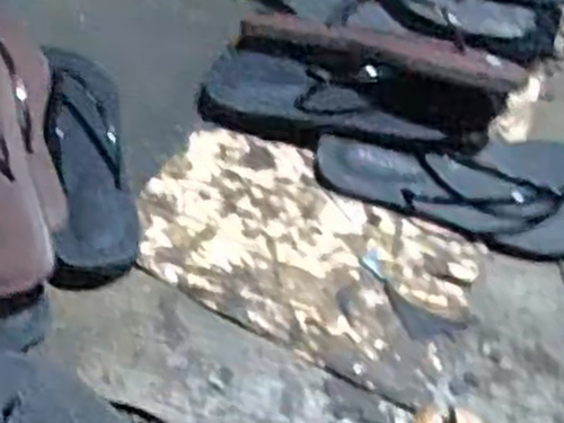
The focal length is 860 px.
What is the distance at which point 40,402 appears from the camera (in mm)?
573

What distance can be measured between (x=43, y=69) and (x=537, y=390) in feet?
1.61

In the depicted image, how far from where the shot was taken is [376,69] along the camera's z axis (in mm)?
744

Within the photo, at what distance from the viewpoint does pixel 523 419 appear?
663 millimetres

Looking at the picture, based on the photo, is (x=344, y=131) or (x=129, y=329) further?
(x=344, y=131)

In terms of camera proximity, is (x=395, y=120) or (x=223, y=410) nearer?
(x=223, y=410)

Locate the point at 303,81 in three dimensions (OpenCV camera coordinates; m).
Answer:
(0.017, -0.112, 0.754)

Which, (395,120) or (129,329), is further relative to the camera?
(395,120)

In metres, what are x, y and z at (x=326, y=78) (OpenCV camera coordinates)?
(0.036, -0.115, 0.751)

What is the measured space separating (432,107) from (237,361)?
26.9cm

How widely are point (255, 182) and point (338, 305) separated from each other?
132 millimetres

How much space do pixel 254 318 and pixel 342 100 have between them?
0.21m

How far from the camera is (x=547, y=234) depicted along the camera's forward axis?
744 millimetres

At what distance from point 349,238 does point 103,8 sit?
1.167ft

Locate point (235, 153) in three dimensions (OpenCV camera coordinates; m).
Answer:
(-0.043, -0.051, 0.757)

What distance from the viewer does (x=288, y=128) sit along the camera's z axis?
76.5 cm

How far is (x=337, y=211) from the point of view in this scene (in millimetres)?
738

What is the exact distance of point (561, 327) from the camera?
0.71 metres

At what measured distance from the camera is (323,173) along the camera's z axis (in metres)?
0.75

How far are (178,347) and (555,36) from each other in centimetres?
47.5

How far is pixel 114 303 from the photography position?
66.8cm
